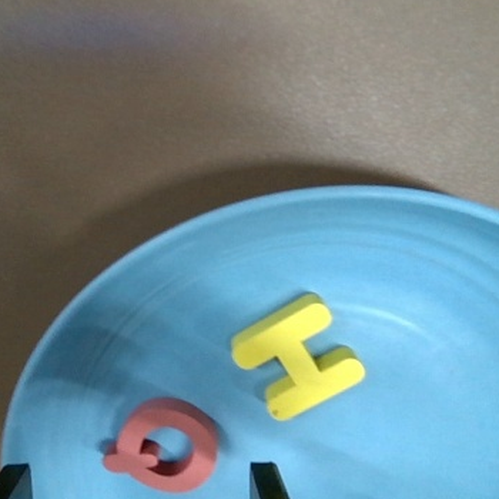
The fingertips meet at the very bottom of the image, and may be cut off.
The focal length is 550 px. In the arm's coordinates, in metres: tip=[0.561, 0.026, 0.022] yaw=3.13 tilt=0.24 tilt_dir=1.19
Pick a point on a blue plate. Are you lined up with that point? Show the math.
Blue plate: pixel (459, 368)
Spot straight below the gripper: (147, 452)
Offset right in the image ≈ 0.096 m
Offset up in the image ≈ 0.030 m
Image right, in the arm's axes = (cos(yaw), sin(yaw)) = (cos(3.13), sin(3.13)) = (-1.000, 0.012)
Image up, in the arm's axes = (-sin(yaw), cos(yaw)) = (-0.012, -1.000)
Move = offset right × image right + offset up × image up = 0.096 × (-1.000, 0.012) + 0.030 × (-0.012, -1.000) = (-0.096, -0.029) m
Target = tip + move = (0.561, 0.026) + (-0.096, -0.029) = (0.465, -0.003) m
Length of the move = √((-0.096)² + (-0.029)²) = 0.100 m
Lined up (within 0.02 m)? 0.100 ≥ 0.02, so no
